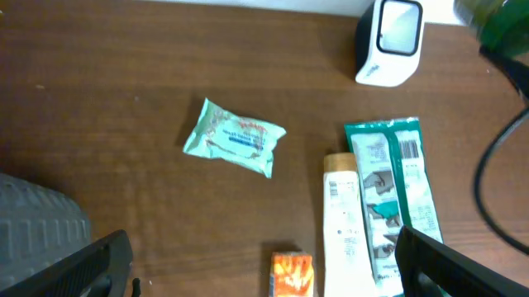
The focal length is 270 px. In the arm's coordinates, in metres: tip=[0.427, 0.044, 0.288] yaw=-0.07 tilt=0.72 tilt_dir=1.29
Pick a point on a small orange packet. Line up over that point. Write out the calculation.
Small orange packet: at (293, 271)
Going straight down, the gripper lands at: (228, 222)
Error right in the picture: about 0.088 m
Error up in the picture: about -0.063 m
Picture right, in the arm's axes = (cos(yaw), sin(yaw)) = (cos(-0.07), sin(-0.07)) = (0.998, -0.070)
Picture up, in the arm's axes = (-sin(yaw), cos(yaw)) = (0.070, 0.998)
Move = error right * picture right + error up * picture up = 0.088 * (0.998, -0.070) + (-0.063) * (0.070, 0.998) = (0.083, -0.069) m
Target = tip + move = (0.427, 0.044) + (0.083, -0.069) = (0.510, -0.025) m
Length of the move = sqrt(0.083^2 + (-0.069)^2) = 0.108 m
Lined up to begin with (within 0.02 m)? 0.108 >= 0.02, so no
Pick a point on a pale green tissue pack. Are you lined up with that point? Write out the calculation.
Pale green tissue pack: at (230, 137)
Going straight down, the gripper lands at: (228, 222)
Error right in the picture: about -0.004 m
Error up in the picture: about 0.113 m
Picture right, in the arm's axes = (cos(yaw), sin(yaw)) = (cos(-0.07), sin(-0.07)) = (0.998, -0.070)
Picture up, in the arm's axes = (-sin(yaw), cos(yaw)) = (0.070, 0.998)
Move = error right * picture right + error up * picture up = -0.004 * (0.998, -0.070) + 0.113 * (0.070, 0.998) = (0.004, 0.113) m
Target = tip + move = (0.427, 0.044) + (0.004, 0.113) = (0.431, 0.157) m
Length of the move = sqrt(0.004^2 + 0.113^2) = 0.113 m
Lined up (within 0.02 m)? 0.113 >= 0.02, so no
